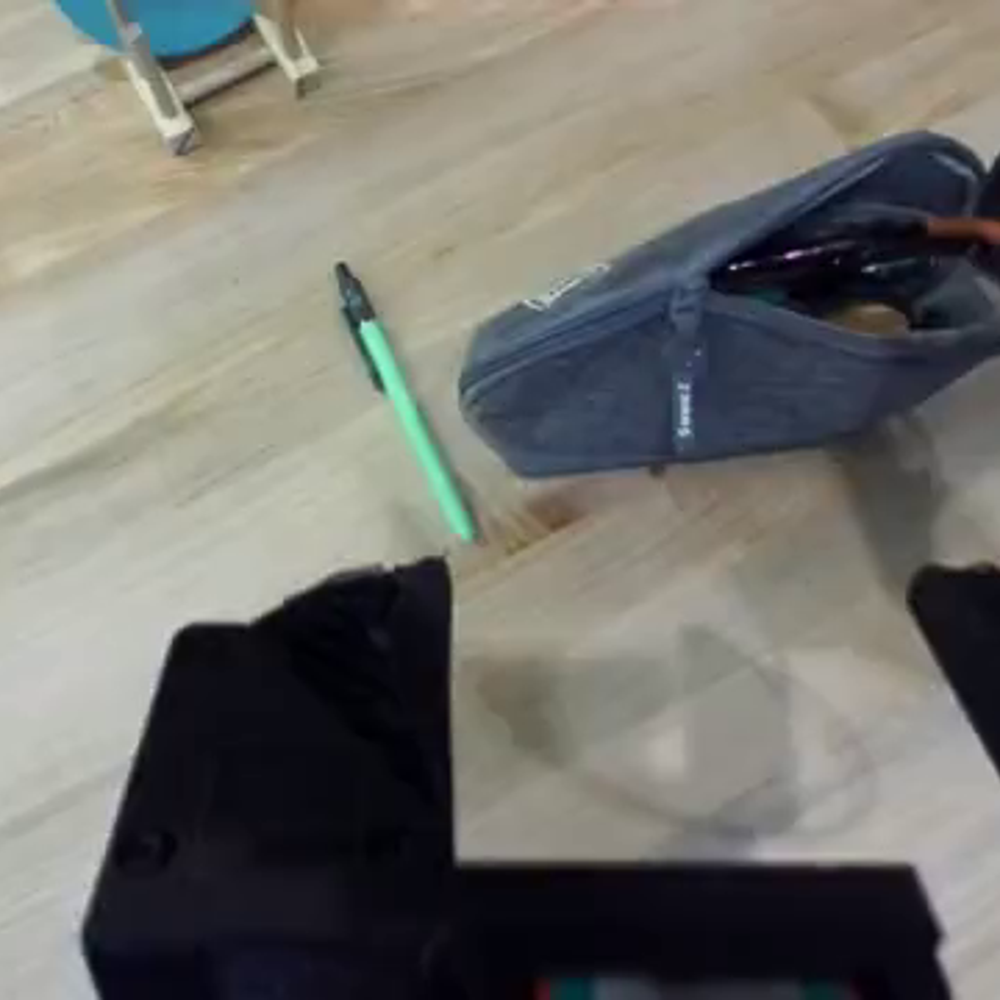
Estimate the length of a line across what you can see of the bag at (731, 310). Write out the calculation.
Physical size ~ 11.1 cm
Edges: (694, 217), (788, 449)
Size in pixels = sqrt((788 - 694)**2 + (449 - 217)**2) = 250 px
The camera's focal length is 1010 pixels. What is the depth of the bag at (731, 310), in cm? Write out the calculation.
Distance from the camera = focal length * physical size / size in pixels = 1010 * 11.1 / 250 = 44.8 cm
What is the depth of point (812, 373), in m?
0.410
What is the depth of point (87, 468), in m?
0.466
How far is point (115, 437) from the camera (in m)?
0.469
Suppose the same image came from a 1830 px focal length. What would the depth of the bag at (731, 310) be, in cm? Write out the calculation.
Distance from the camera = focal length * physical size / size in pixels = 1830 * 11.1 / 250 = 81.3 cm
